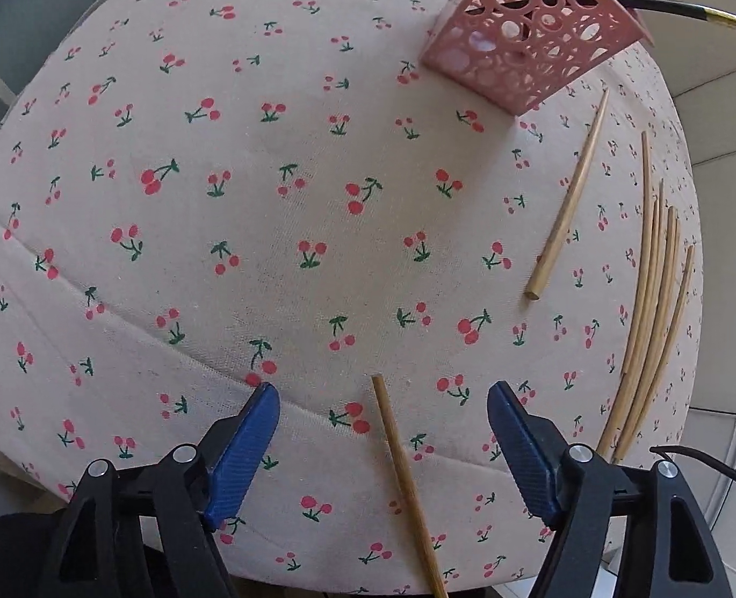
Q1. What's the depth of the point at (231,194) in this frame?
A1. It's about 11.8 cm away.

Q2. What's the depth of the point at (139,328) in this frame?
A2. It's about 10.5 cm away.

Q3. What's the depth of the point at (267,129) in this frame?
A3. It's about 12.2 cm away.

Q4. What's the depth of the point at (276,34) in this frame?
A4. It's about 12.4 cm away.

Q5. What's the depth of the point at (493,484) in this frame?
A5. It's about 14.0 cm away.

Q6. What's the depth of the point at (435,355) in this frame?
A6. It's about 13.6 cm away.

